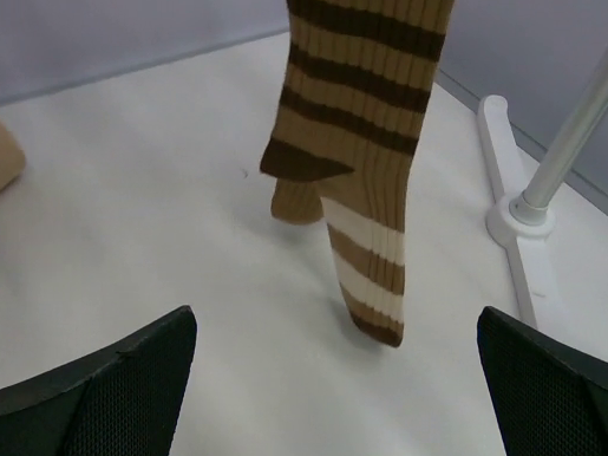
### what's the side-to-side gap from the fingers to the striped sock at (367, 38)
Around 1.3 centimeters to the right.

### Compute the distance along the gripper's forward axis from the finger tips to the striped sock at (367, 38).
Around 11.9 centimeters to go.

